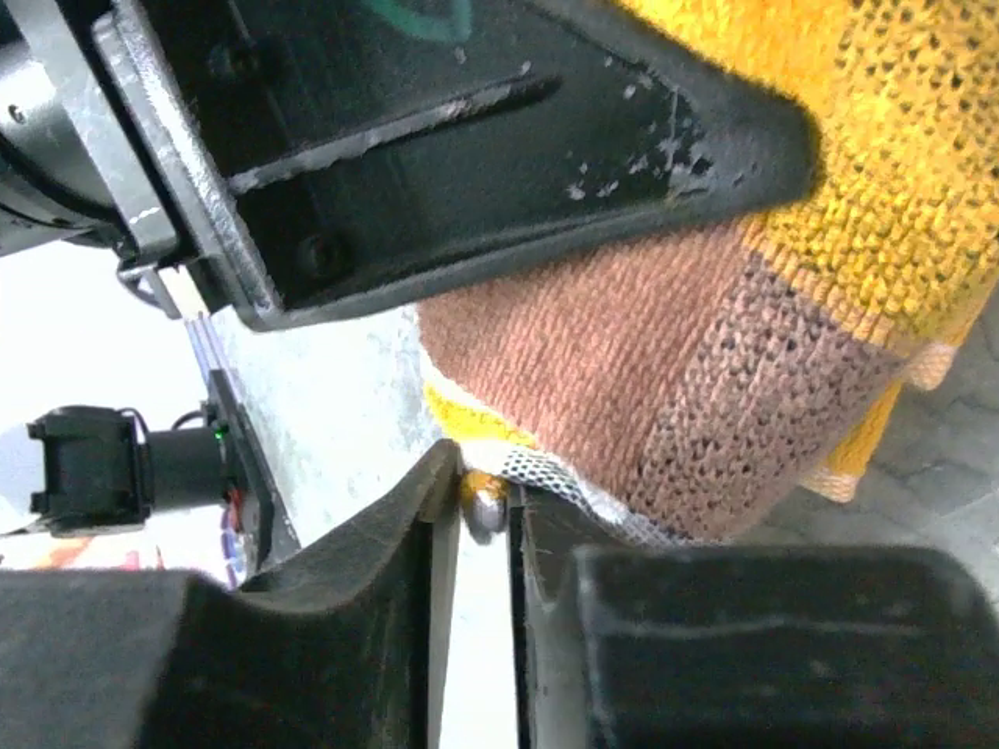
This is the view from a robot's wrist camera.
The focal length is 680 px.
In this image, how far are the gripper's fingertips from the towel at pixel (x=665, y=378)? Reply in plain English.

Something like 0.060 m.

